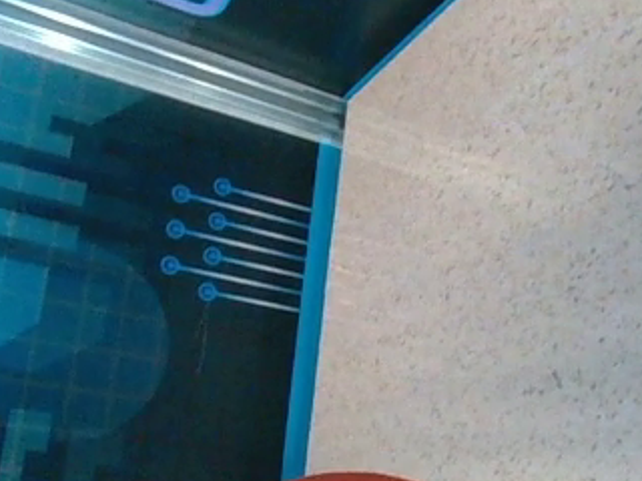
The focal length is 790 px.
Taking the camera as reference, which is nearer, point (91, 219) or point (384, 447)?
point (384, 447)

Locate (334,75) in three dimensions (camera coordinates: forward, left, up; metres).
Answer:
(0.827, -0.016, 0.165)

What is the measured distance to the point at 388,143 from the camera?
690 millimetres

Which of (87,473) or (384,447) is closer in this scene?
(384,447)

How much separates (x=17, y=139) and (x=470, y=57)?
419mm

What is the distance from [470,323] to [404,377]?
0.09 m

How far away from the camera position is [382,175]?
682 mm

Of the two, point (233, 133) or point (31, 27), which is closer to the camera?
point (31, 27)

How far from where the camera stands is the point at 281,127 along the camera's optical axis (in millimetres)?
856

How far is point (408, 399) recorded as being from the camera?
545 millimetres

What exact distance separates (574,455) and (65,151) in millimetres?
566

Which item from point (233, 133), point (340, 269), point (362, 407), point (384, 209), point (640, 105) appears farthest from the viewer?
point (233, 133)

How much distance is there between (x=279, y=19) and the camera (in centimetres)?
75.3

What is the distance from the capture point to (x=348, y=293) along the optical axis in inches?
27.26

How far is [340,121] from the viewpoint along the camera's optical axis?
0.86 m

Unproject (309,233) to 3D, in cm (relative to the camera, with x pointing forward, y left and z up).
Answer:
(83.6, 1.0, 0.6)

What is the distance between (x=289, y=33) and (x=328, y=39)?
0.04 meters

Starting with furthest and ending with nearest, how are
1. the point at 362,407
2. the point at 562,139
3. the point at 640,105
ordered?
the point at 362,407, the point at 562,139, the point at 640,105

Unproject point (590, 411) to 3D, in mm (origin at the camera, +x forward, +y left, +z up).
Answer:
(372, -134, -84)

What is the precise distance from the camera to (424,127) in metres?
0.63

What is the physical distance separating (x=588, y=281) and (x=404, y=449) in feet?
0.66

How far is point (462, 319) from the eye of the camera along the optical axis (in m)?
0.51

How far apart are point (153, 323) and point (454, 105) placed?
1.157 ft
